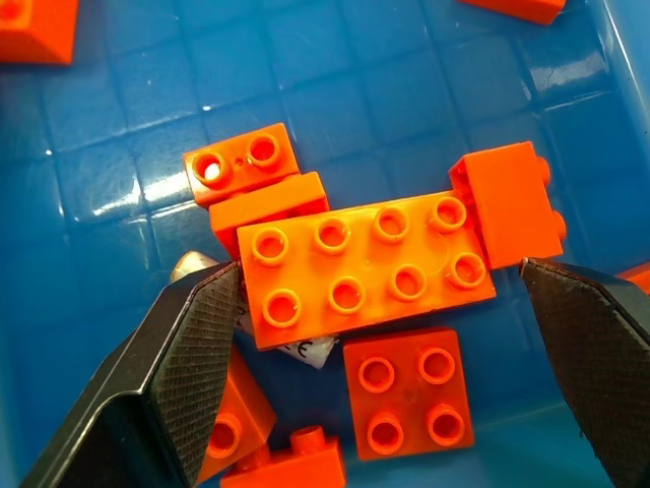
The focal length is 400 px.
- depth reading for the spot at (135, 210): 12.7 cm
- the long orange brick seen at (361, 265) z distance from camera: 9.9 cm
